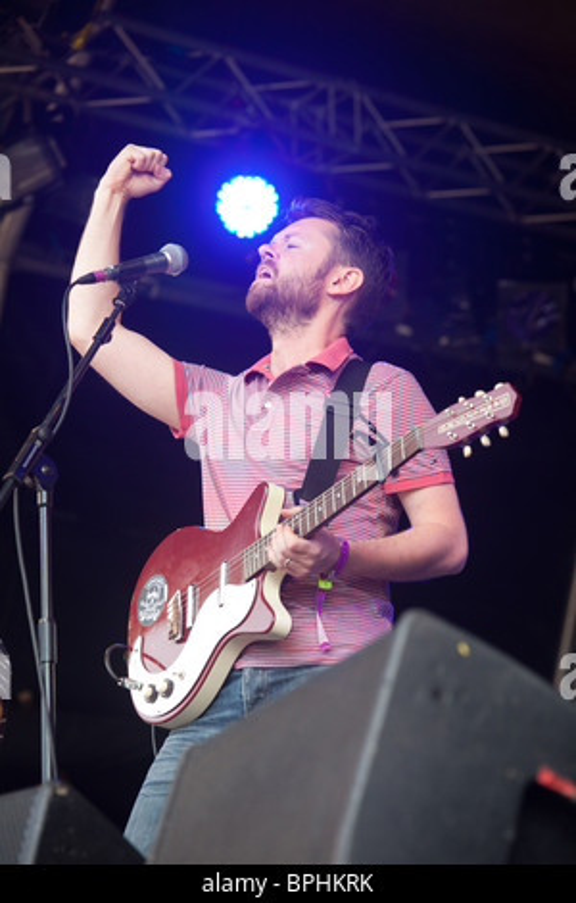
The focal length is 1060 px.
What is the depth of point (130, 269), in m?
2.559
